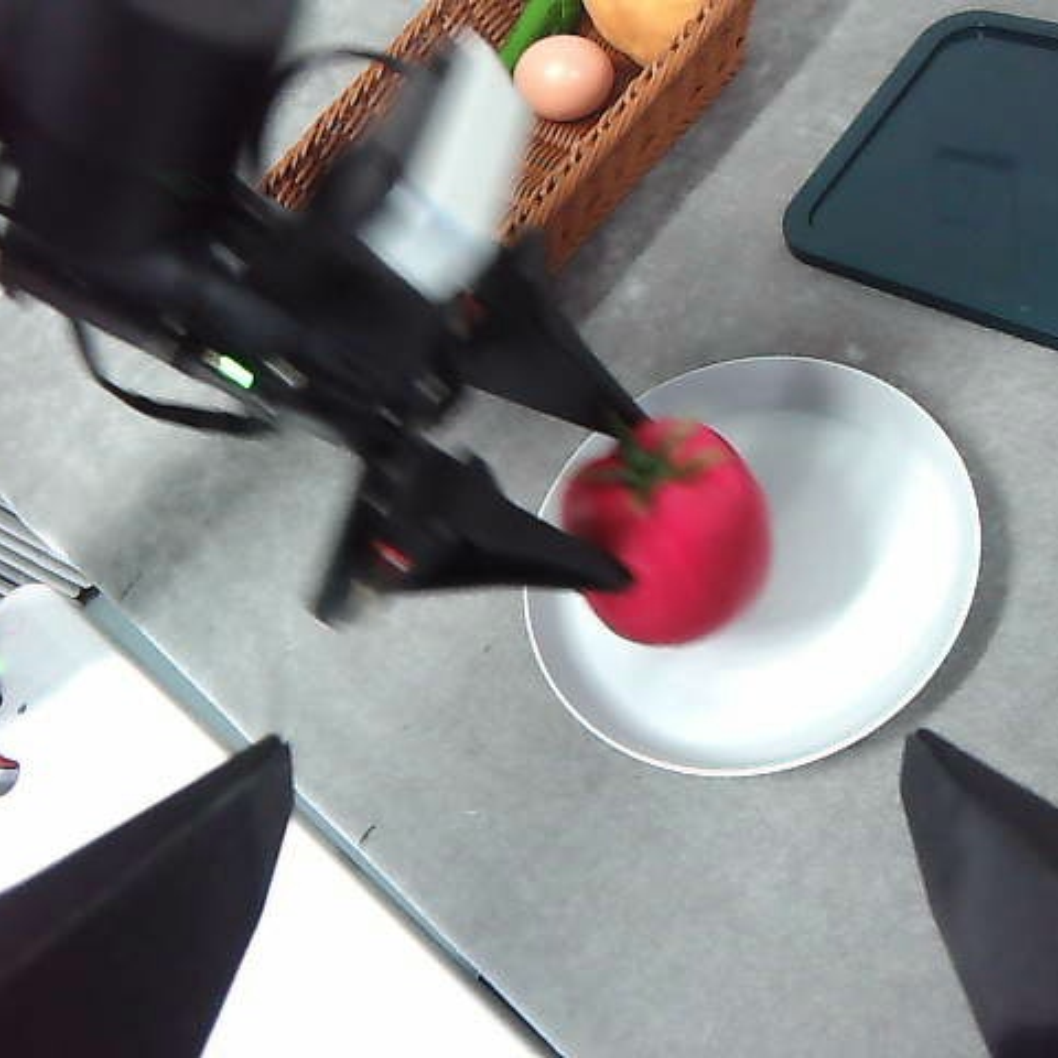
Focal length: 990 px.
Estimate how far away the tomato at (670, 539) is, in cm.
34.0
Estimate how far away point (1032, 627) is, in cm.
36.1
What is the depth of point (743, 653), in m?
0.394
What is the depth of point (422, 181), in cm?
24.5
